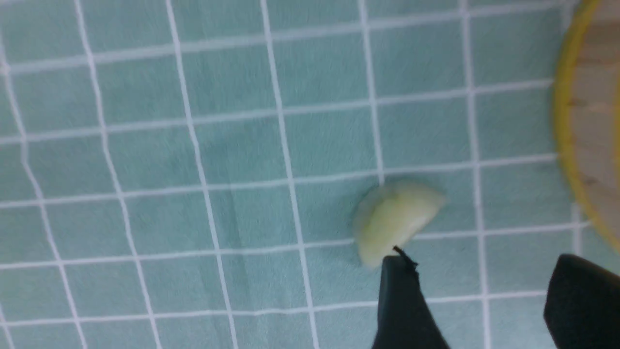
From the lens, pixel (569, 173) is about 231 millimeters away.
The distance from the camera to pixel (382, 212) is 239 millimeters.
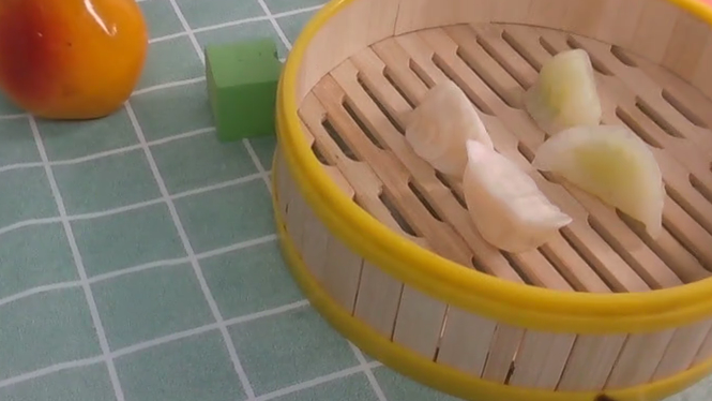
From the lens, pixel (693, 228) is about 409 millimeters away.
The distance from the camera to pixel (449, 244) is 395 millimeters.
